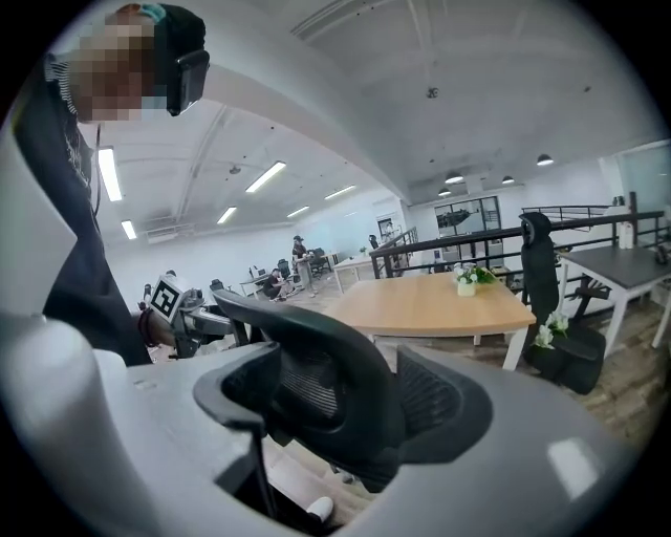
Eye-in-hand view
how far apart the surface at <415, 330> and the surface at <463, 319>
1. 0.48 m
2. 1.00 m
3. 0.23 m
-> 3.
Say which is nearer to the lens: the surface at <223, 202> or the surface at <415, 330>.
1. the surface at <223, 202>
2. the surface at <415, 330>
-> 2.
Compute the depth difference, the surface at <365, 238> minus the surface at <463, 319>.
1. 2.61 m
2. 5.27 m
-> 2.
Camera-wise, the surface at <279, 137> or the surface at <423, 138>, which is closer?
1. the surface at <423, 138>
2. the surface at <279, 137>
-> 2.
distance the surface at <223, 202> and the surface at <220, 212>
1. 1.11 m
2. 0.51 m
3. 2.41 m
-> 2.
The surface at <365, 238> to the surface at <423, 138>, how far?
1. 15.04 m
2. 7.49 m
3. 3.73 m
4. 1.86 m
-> 3.
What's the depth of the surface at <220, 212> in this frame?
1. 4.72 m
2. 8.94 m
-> 1.
